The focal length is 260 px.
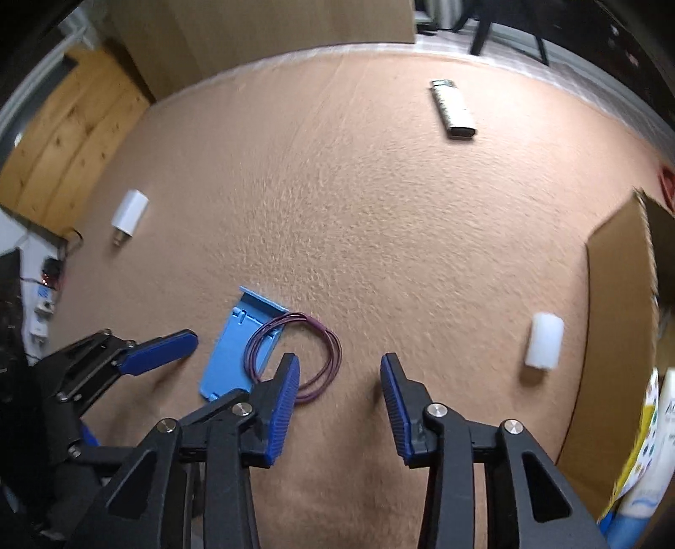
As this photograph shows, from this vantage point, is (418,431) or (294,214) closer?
(418,431)

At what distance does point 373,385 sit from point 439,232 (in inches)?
3.72

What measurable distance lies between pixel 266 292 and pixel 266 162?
113mm

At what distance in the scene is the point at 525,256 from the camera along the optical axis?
12.7cm

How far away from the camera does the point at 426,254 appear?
0.141 m

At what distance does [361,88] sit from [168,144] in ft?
0.866

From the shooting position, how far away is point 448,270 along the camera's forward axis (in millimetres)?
136

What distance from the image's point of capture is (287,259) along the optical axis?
0.161 m

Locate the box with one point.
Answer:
(645, 443)

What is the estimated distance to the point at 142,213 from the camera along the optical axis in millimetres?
223

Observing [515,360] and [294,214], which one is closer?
[515,360]

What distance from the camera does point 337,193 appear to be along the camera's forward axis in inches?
6.51

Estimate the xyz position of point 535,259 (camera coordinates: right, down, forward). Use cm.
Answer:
(12.0, -2.0, 12.4)

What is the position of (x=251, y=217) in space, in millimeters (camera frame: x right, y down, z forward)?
(-64, -55, 177)

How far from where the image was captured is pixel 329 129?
7.30 inches

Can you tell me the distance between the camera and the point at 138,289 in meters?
0.193

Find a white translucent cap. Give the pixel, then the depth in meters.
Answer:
(544,341), 0.103 meters

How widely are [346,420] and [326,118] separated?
230mm
